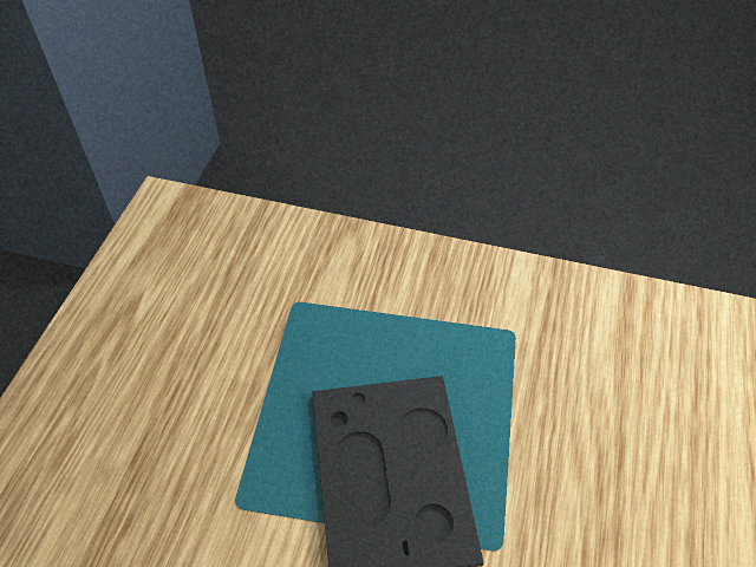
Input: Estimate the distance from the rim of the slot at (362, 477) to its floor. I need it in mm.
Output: 4
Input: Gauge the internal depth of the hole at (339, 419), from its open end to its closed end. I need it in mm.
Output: 6
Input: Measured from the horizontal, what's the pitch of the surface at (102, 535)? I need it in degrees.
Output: 0
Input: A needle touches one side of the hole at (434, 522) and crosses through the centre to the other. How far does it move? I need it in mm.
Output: 37
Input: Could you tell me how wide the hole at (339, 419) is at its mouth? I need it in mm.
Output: 19
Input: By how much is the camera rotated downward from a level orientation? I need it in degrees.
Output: 52
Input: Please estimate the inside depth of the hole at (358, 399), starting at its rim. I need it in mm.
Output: 3
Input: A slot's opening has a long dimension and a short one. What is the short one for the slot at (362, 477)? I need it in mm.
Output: 48
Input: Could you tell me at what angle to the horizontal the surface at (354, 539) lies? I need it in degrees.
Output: 0
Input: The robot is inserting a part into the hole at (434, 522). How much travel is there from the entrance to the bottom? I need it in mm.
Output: 5
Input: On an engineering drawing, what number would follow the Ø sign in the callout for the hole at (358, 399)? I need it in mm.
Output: 15
